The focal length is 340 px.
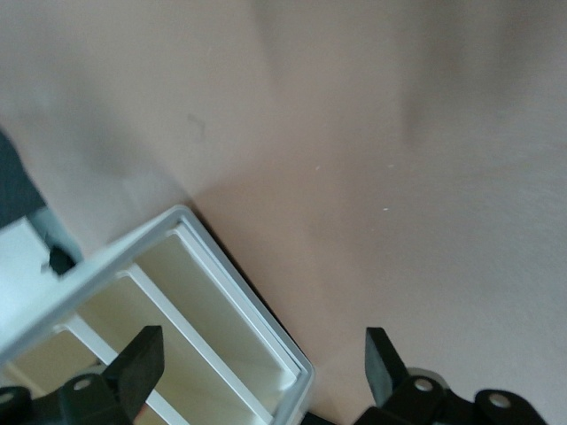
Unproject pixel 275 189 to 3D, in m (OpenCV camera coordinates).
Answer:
(-0.010, -0.024, 0.301)

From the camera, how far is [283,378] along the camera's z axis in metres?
0.45

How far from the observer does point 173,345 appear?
39.7cm

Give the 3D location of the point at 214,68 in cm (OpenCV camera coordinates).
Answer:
(-5.5, -11.3, 26.1)

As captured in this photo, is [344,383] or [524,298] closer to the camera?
[524,298]

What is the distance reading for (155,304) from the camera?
342mm

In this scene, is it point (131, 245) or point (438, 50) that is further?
point (131, 245)

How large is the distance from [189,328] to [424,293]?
23.4 cm

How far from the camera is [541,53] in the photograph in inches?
6.09

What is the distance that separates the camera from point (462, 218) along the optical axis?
22.0cm

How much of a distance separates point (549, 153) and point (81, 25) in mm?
385

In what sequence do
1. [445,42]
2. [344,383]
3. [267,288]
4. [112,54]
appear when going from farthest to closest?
[344,383] → [267,288] → [112,54] → [445,42]

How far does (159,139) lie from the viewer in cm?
35.4

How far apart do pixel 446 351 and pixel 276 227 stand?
0.19 meters

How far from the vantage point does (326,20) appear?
7.76 inches

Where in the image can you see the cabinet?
(261, 373)

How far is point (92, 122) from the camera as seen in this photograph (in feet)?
1.33

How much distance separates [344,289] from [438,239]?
0.12m
